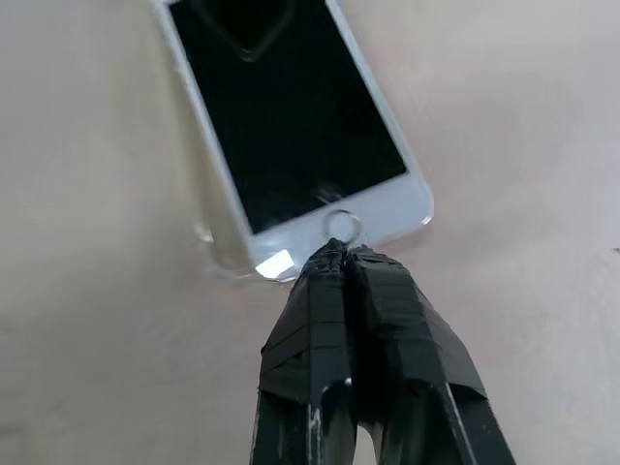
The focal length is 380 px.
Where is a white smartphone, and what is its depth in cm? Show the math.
Location: (287, 196)
Edge pixels: (207, 144), (374, 81)
Apparent size = sqrt((374 - 207)^2 + (144 - 81)^2) = 178 px
Physical size ≈ 6.0 cm
Distance from the camera = focal length * physical size / apparent size = 380 * 6.0 / 178 = 12.8 cm
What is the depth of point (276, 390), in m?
0.059
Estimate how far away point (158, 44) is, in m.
0.132
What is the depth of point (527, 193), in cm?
13.0
